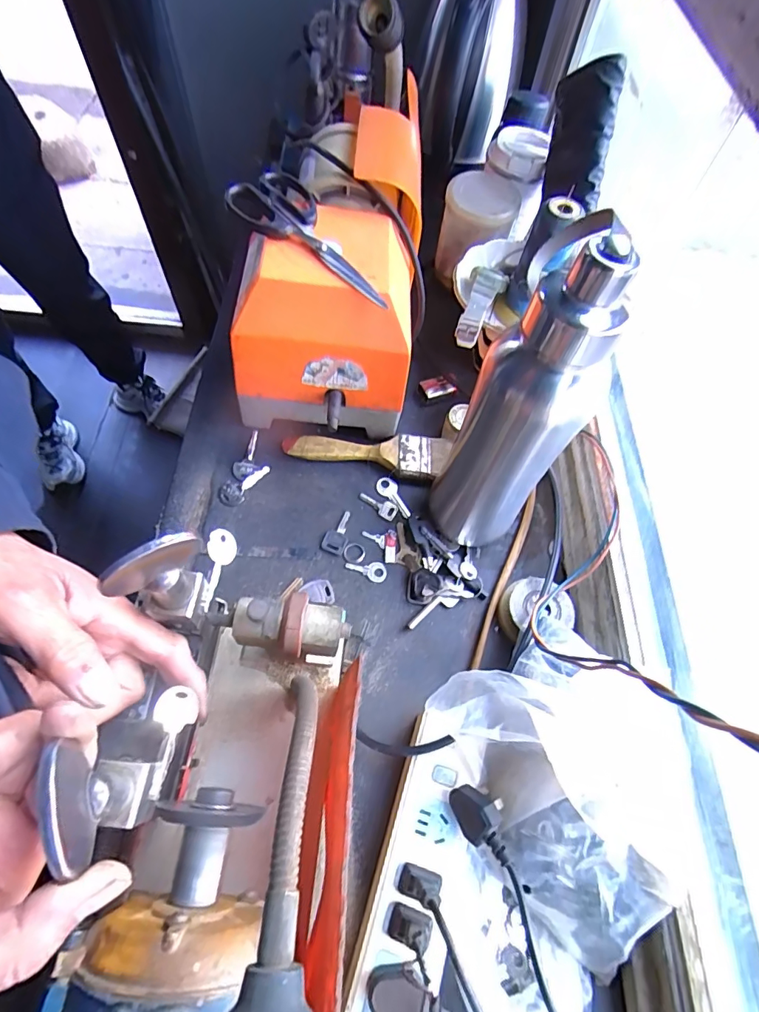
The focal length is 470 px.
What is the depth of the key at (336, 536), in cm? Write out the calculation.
Edge pixels: (347, 510), (329, 555)
Real size ≈ 4.6 cm
Size in pixels = √((347 - 329)² + (555 - 510)²) = 48 px
Distance from the camera = focal length · real size / size in pixels = 470 · 4.6 / 48 = 45.0 cm
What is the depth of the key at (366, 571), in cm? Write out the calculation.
Edge pixels: (345, 567), (385, 567)
Real size ≈ 3.9 cm
Size in pixels = 385 - 345 = 40 px
Distance from the camera = focal length · real size / size in pixels = 470 · 3.9 / 40 = 45.8 cm
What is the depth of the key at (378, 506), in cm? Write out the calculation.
Edge pixels: (359, 493), (396, 516)
Real size ≈ 4.4 cm
Size in pixels = √((396 - 359)² + (516 - 493)²) = 44 px
Distance from the camera = focal length · real size / size in pixels = 470 · 4.4 / 44 = 47.0 cm
